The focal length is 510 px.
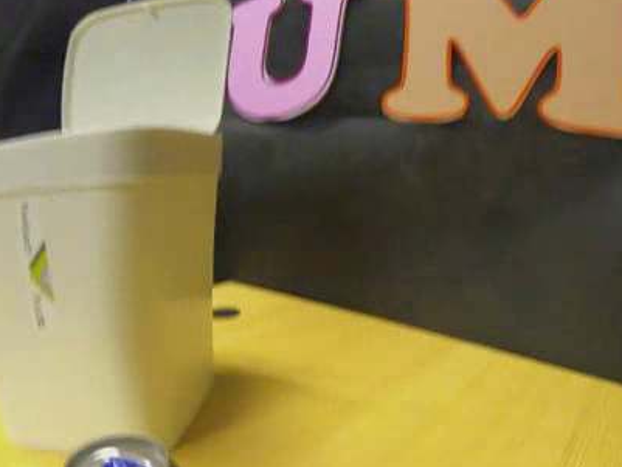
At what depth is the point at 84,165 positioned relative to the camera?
313 millimetres

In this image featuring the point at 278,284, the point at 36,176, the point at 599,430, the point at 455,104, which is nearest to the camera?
the point at 36,176

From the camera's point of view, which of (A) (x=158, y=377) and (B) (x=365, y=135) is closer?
(A) (x=158, y=377)

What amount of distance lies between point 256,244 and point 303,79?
12.63 inches

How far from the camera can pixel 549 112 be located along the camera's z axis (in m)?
0.561

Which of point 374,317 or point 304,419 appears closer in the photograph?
point 304,419

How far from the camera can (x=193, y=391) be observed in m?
0.422

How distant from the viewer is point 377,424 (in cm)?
41.3

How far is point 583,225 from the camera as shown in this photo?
0.547 metres

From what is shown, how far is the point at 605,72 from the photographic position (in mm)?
514

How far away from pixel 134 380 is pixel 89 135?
0.644ft

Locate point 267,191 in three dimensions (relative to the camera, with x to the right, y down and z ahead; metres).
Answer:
(-0.071, -0.082, 0.848)

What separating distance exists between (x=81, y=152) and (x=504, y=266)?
1.654ft

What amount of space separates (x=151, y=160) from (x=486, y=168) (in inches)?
16.96

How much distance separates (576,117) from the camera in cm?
54.1

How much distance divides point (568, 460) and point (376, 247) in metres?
0.445

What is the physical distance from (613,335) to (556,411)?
0.530ft

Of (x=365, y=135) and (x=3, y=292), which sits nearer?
(x=3, y=292)

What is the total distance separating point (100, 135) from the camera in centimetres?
31.0

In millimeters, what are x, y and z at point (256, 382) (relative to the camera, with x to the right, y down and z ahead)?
(-57, 169, 504)

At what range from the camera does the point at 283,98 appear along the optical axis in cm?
80.6

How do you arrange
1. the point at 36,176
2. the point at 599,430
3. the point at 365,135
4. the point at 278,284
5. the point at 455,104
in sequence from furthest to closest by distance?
the point at 278,284 > the point at 365,135 > the point at 455,104 > the point at 599,430 > the point at 36,176

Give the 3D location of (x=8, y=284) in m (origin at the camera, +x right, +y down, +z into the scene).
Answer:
(-0.224, 0.019, 0.333)
